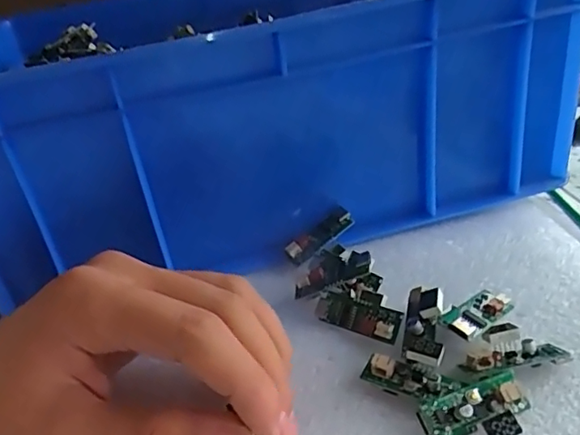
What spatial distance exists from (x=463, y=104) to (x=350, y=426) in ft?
0.676

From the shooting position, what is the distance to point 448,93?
0.314 m

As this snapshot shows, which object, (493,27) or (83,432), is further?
(493,27)

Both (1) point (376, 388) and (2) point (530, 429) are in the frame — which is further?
(1) point (376, 388)

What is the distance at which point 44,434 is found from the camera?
0.176 m

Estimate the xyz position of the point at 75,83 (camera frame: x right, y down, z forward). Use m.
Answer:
(-0.090, -0.056, 0.228)

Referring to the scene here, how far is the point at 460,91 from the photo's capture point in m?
0.313

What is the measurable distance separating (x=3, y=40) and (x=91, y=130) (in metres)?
0.245

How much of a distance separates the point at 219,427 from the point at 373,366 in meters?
0.067

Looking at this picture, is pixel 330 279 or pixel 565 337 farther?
pixel 330 279

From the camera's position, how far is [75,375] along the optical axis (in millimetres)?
181

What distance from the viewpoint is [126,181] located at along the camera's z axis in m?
0.257

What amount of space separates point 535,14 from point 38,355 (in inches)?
10.14

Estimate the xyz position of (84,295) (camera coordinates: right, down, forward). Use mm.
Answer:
(-66, 25, 176)

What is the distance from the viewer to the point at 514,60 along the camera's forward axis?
29.7cm

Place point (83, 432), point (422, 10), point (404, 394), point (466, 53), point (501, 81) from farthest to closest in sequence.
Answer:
point (501, 81) > point (466, 53) > point (422, 10) > point (404, 394) > point (83, 432)

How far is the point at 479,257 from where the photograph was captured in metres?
0.279

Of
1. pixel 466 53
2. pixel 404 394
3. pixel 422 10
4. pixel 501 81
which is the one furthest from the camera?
pixel 501 81

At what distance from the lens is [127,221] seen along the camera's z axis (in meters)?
0.267

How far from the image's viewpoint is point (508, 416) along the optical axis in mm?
181

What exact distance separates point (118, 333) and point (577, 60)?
27.2 cm

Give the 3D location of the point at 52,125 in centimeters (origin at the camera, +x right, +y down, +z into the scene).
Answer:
(-10.5, -4.1, 24.0)

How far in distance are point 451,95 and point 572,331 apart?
0.148 meters
